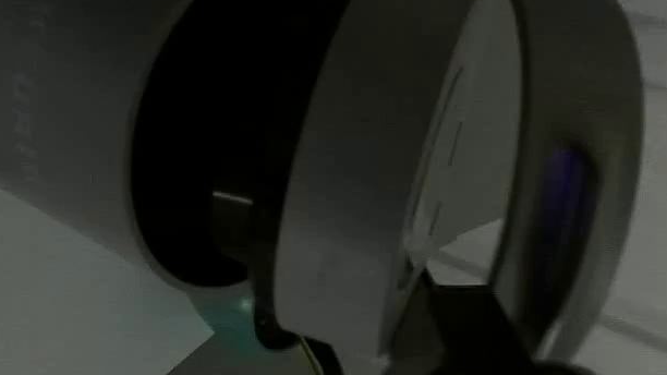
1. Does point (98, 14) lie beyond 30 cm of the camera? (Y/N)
N
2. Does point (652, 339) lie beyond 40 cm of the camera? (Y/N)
Y
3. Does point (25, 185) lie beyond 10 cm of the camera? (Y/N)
Y
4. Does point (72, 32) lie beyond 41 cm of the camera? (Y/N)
N
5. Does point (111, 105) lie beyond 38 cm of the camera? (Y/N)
N
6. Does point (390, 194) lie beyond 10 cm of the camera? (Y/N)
Y
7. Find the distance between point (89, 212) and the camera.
About 21.6 cm from the camera.
